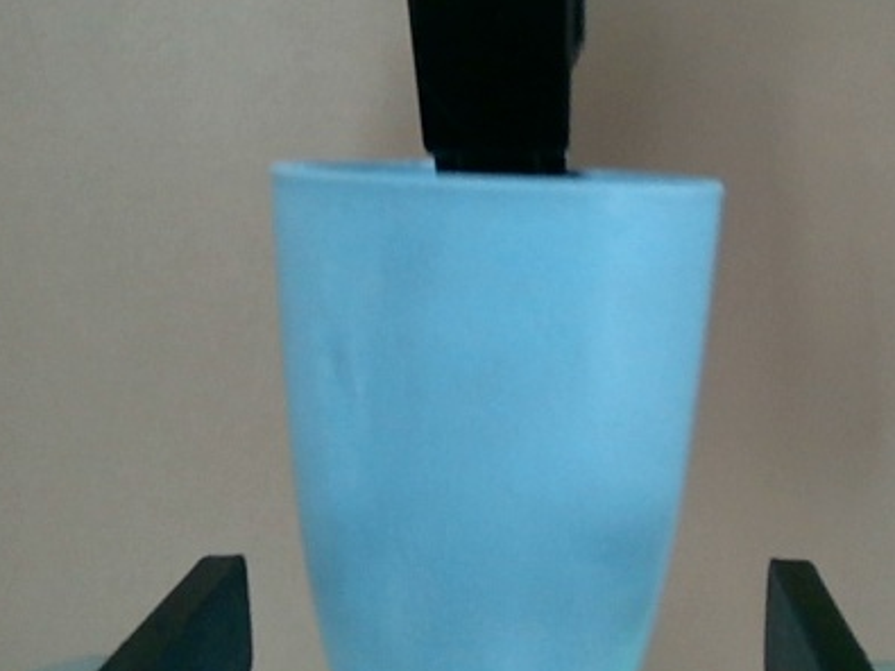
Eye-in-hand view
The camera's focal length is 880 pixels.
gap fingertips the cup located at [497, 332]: 6.0 cm
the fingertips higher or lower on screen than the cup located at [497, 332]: lower
